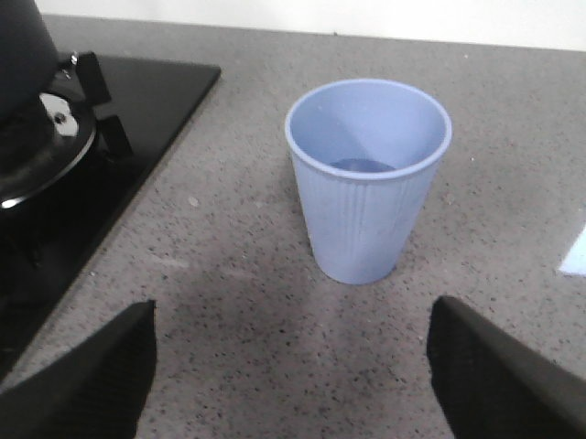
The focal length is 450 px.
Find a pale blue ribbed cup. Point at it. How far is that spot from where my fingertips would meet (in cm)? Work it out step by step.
Where the fingertips would meet: at (299, 331), depth ≈ 11.7 cm
Pale blue ribbed cup: at (367, 192), depth ≈ 20.8 cm
Forward = object depth - fingertip depth = 20.8 - 11.7 = 9.1 cm
Right of the fingertips ≈ 3.2 cm
Down from the fingertips ≈ -4.0 cm
Distance = sqrt(forward^2 + right^2 + down^2) = sqrt(9.1^2 + 3.2^2 + (-4.0)^2) = 10.4 cm
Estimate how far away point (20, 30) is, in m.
0.303
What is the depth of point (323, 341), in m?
0.260
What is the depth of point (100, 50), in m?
0.513
